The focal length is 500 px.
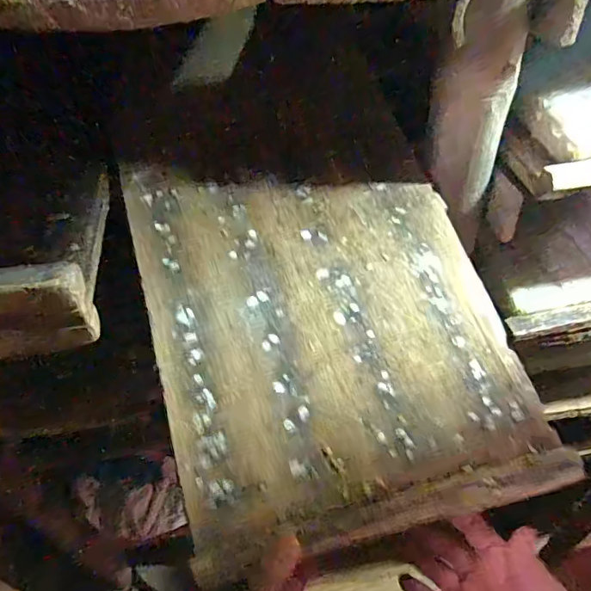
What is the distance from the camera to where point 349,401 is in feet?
1.409

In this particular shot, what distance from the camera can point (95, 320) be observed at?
1.407 feet

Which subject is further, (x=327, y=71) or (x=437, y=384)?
(x=327, y=71)

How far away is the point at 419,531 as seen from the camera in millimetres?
437

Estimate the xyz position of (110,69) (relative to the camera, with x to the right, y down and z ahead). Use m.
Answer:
(-0.195, -0.235, 0.539)

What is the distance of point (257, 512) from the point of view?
37.6 centimetres

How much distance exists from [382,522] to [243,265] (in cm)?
26.6

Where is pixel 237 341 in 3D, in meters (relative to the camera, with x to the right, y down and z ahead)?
(-0.054, 0.043, 0.453)

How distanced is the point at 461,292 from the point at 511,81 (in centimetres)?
19.6

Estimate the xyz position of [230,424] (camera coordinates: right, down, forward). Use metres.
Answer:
(-0.056, 0.110, 0.414)

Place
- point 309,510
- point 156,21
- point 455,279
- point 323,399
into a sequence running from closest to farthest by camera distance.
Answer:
point 156,21, point 309,510, point 323,399, point 455,279

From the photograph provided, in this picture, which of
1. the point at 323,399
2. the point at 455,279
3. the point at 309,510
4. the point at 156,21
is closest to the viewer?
the point at 156,21

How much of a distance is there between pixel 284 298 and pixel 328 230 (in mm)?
92

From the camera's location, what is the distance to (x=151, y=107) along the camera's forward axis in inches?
22.14

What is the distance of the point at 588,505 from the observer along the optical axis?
0.903 metres

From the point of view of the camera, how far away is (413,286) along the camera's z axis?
48.7 centimetres

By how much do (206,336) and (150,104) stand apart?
0.279 meters

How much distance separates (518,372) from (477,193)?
0.683ft

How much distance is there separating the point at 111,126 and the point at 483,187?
40.8 centimetres

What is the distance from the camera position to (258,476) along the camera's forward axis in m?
0.392

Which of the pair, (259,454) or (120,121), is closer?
(259,454)

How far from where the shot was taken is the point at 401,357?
451mm

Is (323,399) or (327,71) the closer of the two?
(323,399)
